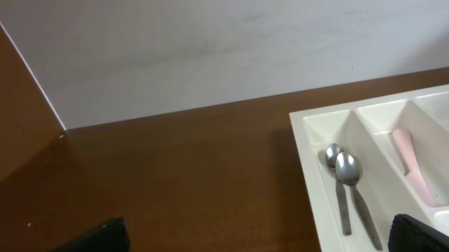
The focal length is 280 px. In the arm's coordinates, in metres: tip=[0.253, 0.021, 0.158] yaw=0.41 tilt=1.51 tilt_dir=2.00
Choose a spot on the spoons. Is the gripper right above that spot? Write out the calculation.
Spoons: pixel (350, 184)
Where the gripper would land: below the picture
Gap right in the picture ≈ 0.079 m
Gap up in the picture ≈ 0.196 m
Picture right, in the arm's axes = (cos(yaw), sin(yaw)) = (cos(0.41), sin(0.41)) = (0.917, 0.399)
Picture up, in the arm's axes = (-sin(yaw), cos(yaw)) = (-0.399, 0.917)
Move = gap right × picture right + gap up × picture up = 0.079 × (0.917, 0.399) + 0.196 × (-0.399, 0.917) = (-0.006, 0.211) m
Goal = tip + move = (0.253, 0.021) + (-0.006, 0.211) = (0.247, 0.232) m
Length of the move = √((-0.006)² + 0.211²) = 0.211 m
Lined up (within 0.02 m)? 0.211 ≥ 0.02, so no
